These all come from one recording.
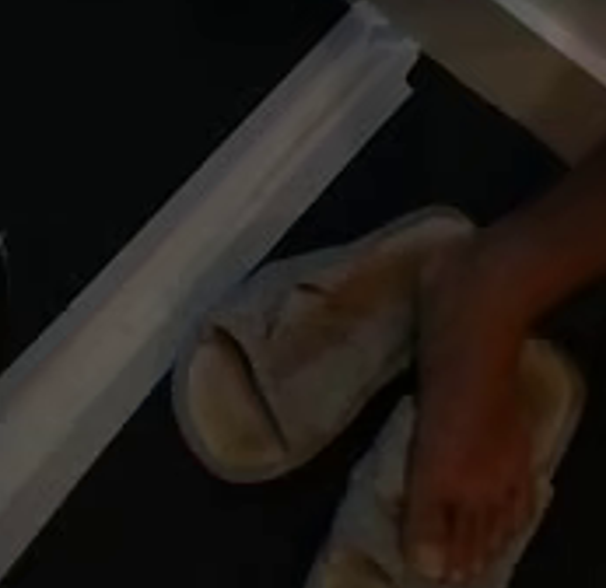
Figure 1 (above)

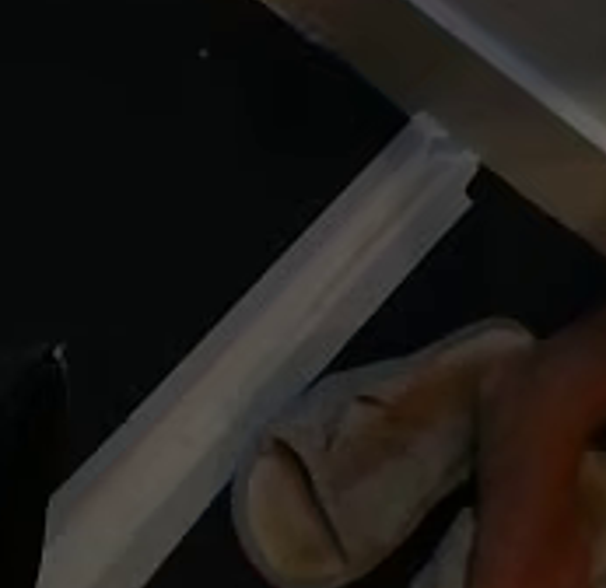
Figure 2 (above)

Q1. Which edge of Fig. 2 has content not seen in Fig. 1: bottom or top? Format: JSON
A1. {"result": "top"}

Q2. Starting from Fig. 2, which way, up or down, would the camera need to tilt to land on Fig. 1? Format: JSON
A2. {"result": "down"}

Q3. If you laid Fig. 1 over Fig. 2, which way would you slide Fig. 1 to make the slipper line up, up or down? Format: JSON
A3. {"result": "down"}

